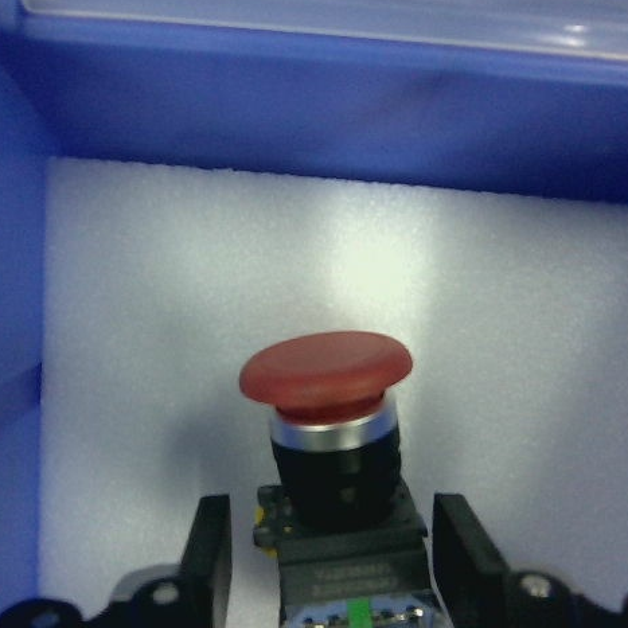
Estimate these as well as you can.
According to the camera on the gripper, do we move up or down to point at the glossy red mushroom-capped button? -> Shift up.
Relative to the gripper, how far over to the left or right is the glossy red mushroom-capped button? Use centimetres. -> Around 0.3 centimeters left.
